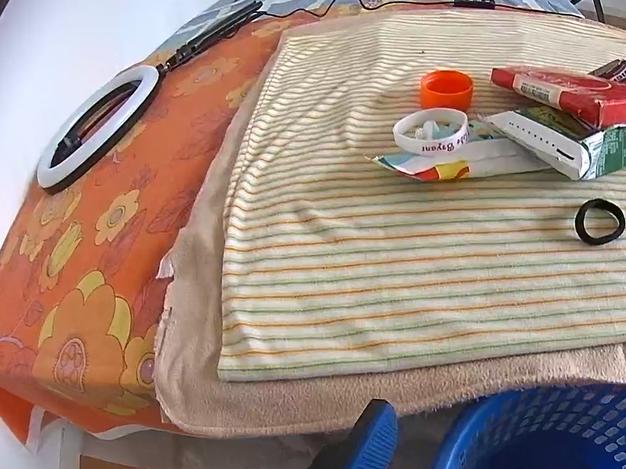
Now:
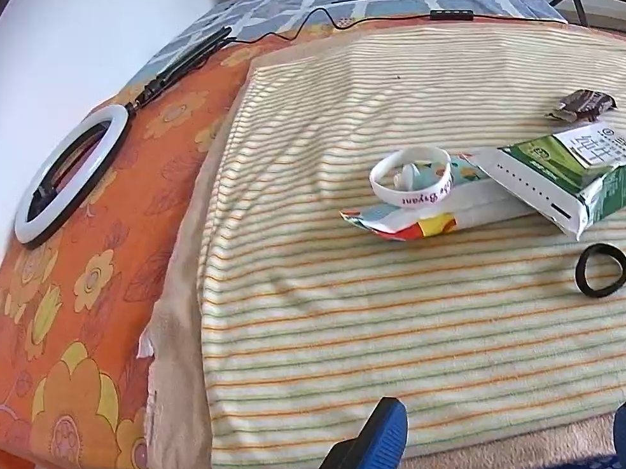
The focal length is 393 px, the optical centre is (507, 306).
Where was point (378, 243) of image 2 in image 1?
[397, 184]
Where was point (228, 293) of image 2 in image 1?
[253, 220]
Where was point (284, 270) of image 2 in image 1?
[307, 202]
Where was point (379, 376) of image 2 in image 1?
[388, 295]
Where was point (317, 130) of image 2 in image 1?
[346, 91]
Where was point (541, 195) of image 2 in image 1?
[547, 143]
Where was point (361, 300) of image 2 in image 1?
[378, 231]
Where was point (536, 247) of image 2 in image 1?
[540, 198]
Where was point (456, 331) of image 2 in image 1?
[463, 261]
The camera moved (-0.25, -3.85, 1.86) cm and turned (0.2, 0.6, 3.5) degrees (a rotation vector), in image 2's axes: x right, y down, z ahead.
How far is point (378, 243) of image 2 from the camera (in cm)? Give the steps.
Match in image 1: (397, 184)
Lens distortion: too large to triangulate
Depth by eye ≈ 23.4 cm
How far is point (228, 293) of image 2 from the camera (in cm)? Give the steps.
Match in image 1: (253, 220)
Lens distortion: too large to triangulate
Depth by eye ≈ 20.1 cm
